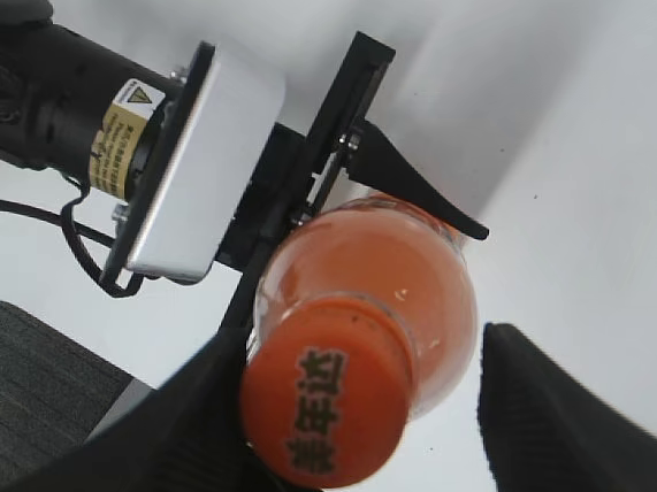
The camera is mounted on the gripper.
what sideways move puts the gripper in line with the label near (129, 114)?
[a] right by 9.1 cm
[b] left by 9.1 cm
b
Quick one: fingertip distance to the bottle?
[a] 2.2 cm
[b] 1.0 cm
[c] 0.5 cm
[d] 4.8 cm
a
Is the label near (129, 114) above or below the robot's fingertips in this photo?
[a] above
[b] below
a
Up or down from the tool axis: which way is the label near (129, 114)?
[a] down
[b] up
b
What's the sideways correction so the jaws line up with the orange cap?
left by 0.7 cm
